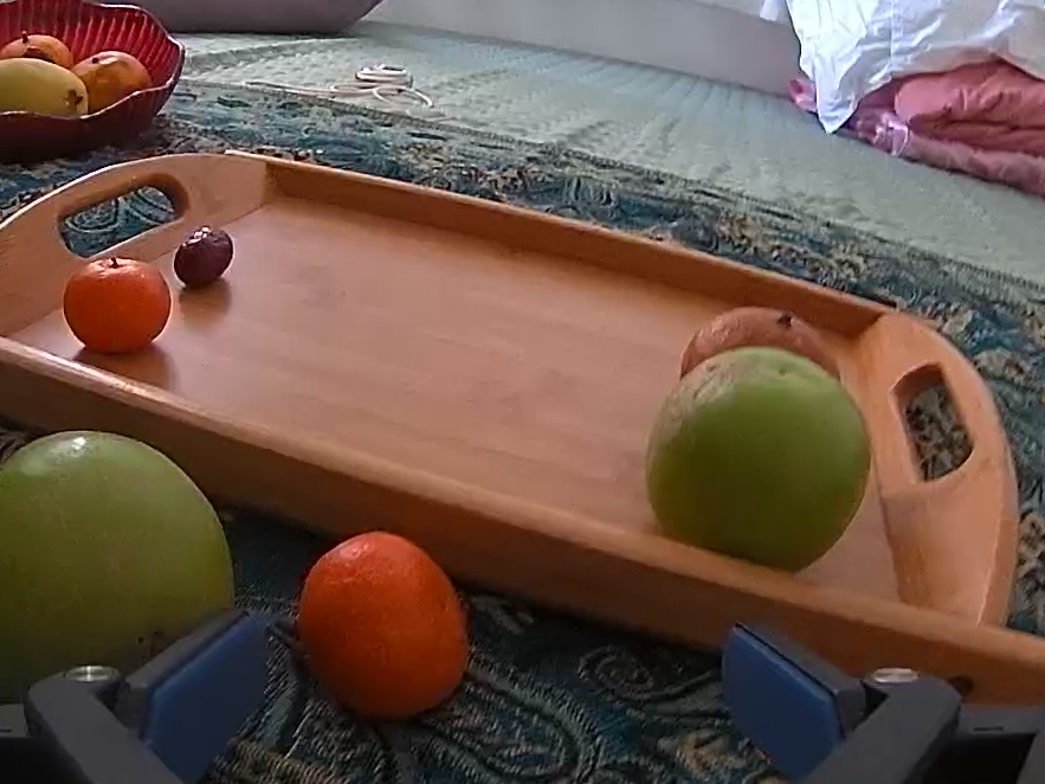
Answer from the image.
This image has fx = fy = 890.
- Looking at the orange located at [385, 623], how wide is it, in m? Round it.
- 0.03 m or so.
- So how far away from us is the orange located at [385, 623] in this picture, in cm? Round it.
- Looks like 16 cm.
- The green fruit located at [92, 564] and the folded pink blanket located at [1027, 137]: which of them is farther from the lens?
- The folded pink blanket is the more distant one.
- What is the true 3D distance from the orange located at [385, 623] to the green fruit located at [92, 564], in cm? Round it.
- Around 6 cm, point to point.
